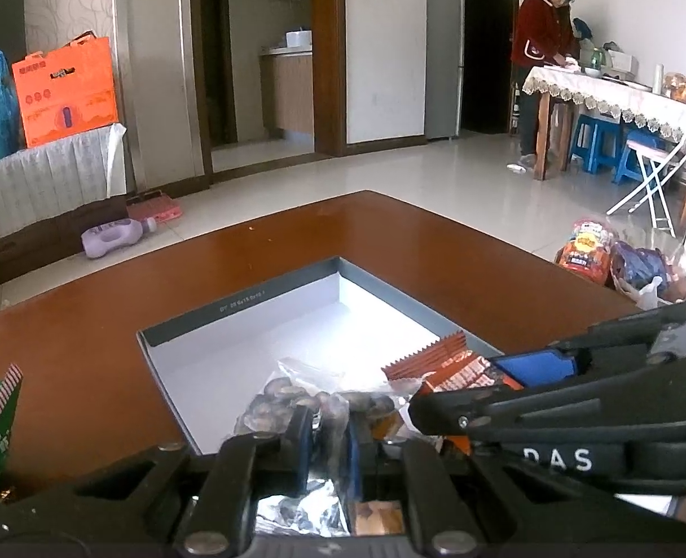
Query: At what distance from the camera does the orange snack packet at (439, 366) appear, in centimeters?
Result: approximately 18.8 cm
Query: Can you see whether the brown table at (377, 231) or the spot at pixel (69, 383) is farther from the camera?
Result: the brown table at (377, 231)
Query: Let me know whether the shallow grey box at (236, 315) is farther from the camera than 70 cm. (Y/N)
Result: N
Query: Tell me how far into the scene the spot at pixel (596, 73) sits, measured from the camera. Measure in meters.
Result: approximately 2.022 m
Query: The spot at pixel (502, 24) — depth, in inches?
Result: approximately 148.3 in
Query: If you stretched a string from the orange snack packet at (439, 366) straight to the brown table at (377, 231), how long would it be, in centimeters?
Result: approximately 32.8 cm
